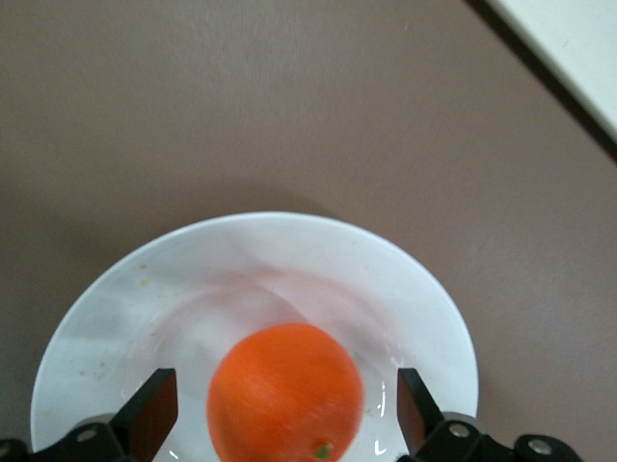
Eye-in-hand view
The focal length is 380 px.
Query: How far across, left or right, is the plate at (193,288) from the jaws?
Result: Left 0.049 m.
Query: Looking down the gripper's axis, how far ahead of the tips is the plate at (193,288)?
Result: 0.026 m.
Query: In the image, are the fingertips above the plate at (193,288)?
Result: No.
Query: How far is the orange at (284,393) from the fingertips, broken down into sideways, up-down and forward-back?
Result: Left 0.001 m, down 0.001 m, back 0.012 m.
